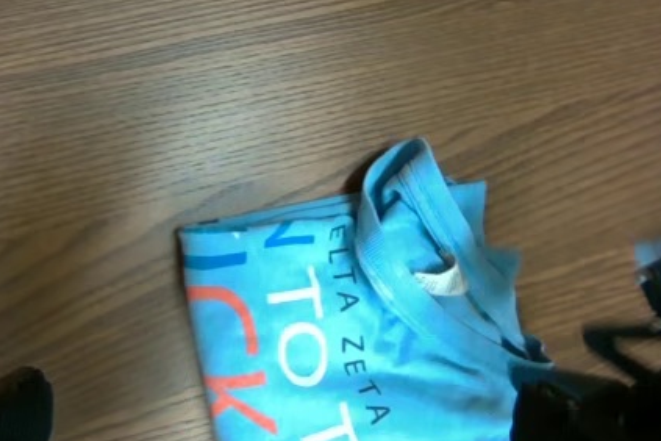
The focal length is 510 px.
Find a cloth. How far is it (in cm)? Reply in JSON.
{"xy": [363, 341], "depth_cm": 32.1}
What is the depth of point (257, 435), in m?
0.31
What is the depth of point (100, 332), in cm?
30.8
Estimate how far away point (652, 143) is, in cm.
40.4
